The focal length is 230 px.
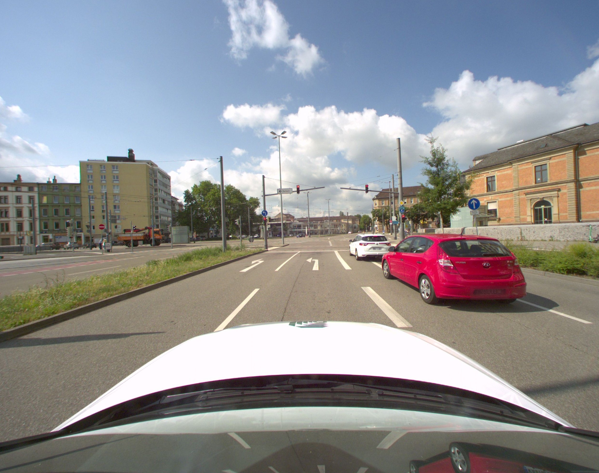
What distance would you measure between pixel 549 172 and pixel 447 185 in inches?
1109

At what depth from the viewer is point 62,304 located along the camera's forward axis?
4.84m

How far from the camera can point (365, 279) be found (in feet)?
24.1

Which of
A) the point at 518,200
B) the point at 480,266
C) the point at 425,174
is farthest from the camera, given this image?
the point at 518,200

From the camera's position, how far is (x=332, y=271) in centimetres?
903

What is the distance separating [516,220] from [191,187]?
83.2m

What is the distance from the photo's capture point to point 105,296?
18.7ft

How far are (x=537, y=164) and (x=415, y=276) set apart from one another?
40720mm

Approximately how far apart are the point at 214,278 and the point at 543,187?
43.0 meters

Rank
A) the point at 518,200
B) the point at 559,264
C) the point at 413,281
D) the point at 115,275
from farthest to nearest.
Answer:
the point at 518,200, the point at 115,275, the point at 559,264, the point at 413,281

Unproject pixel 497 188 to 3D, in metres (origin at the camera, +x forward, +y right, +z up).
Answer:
(35.85, 31.29, 7.39)

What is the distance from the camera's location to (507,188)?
34657mm

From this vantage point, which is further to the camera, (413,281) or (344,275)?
(344,275)

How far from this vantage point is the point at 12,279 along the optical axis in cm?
1006

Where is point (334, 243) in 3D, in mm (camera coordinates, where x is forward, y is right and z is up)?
(32955, 4990, -939)

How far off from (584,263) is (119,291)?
12975 mm

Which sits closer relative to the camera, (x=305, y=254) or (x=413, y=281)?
(x=413, y=281)

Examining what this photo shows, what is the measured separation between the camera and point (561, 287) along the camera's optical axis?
5752 mm

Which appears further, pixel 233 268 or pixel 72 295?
pixel 233 268

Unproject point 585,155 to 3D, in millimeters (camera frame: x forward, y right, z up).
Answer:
(27431, 35006, 9720)

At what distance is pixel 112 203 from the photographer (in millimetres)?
64502

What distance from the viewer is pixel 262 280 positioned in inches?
301

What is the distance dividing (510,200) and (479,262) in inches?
1655
